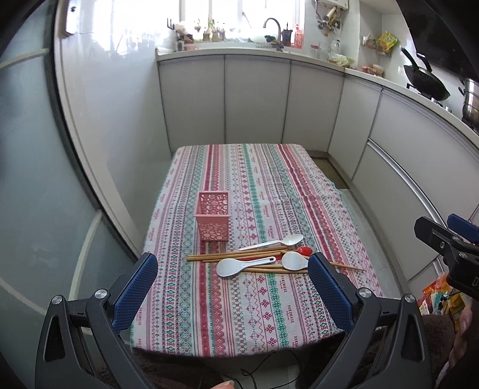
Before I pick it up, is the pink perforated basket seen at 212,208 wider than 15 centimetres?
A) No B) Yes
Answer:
A
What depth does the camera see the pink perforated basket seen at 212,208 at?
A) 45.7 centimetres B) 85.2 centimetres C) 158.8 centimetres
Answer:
A
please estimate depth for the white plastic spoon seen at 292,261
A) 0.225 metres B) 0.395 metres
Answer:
B
